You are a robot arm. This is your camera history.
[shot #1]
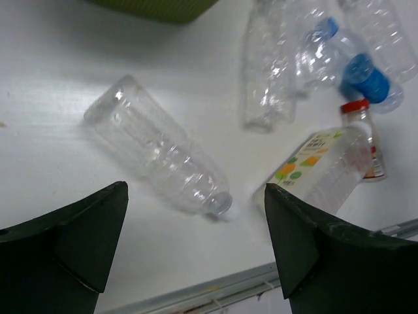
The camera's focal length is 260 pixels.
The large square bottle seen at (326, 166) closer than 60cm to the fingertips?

Yes.

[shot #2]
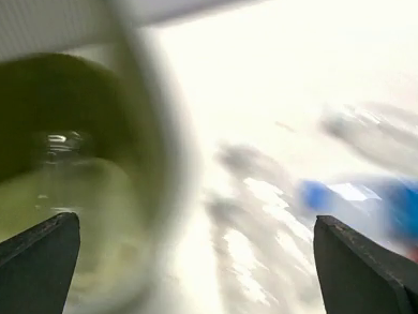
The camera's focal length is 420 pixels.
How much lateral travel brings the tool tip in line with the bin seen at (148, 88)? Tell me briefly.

Roughly 3cm left for the bin seen at (148, 88).

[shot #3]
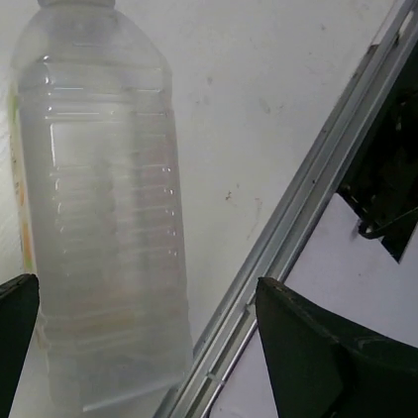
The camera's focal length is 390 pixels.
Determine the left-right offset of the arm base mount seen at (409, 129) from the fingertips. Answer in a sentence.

I'd say 23cm right.

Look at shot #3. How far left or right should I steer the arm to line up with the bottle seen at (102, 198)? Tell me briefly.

Around 2cm left.

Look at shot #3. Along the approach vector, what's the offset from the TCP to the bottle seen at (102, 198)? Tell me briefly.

5cm along the approach axis.

